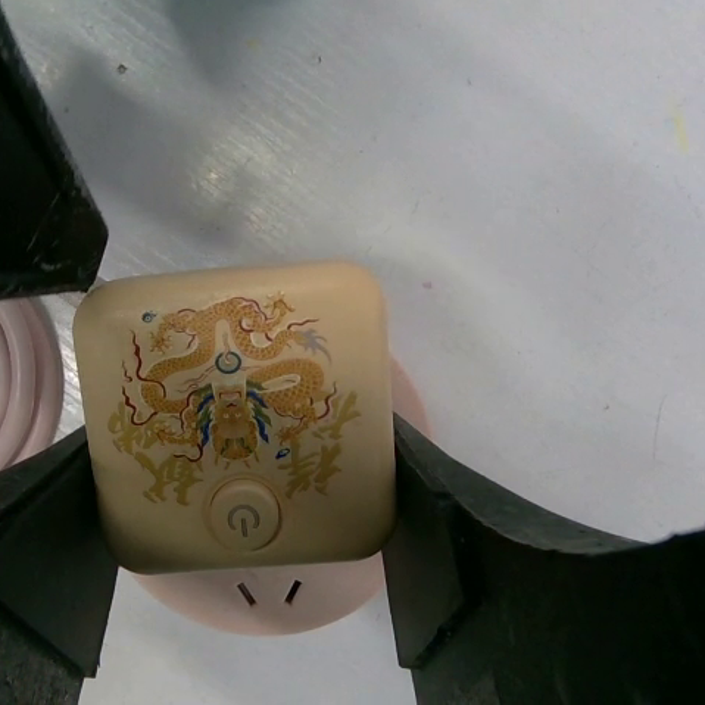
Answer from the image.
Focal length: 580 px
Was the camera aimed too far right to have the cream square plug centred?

yes

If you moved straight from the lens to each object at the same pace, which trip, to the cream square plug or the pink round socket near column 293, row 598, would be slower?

the pink round socket

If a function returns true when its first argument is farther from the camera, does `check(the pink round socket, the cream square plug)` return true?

yes

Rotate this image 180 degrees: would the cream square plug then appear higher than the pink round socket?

no

